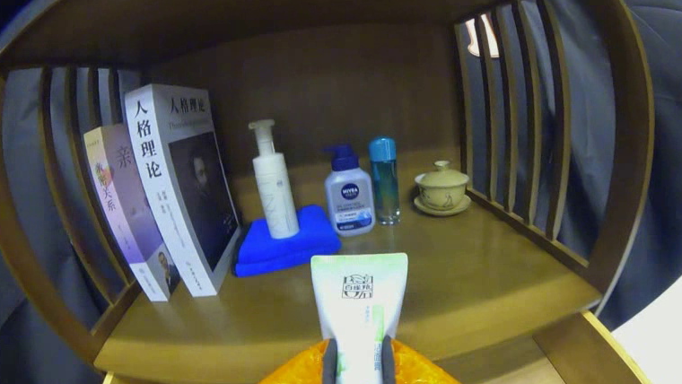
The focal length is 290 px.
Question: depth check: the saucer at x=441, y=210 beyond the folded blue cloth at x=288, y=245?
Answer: Yep.

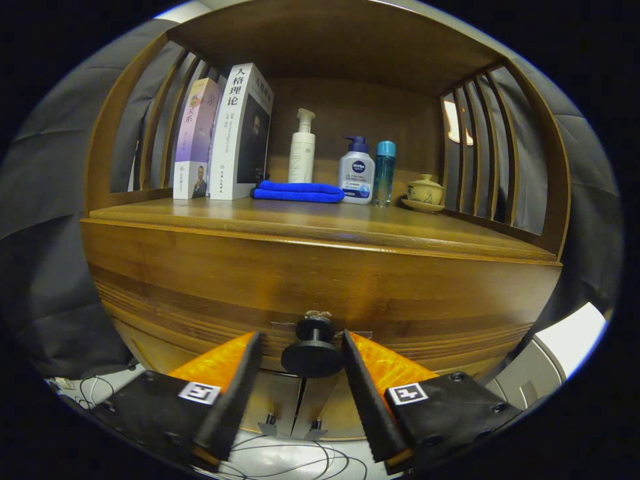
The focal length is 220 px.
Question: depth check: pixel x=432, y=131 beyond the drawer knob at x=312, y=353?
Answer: Yep.

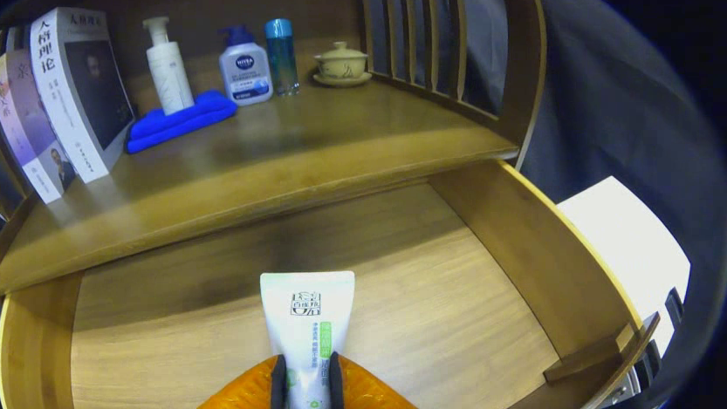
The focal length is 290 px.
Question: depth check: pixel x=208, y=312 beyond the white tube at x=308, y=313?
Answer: Yep.

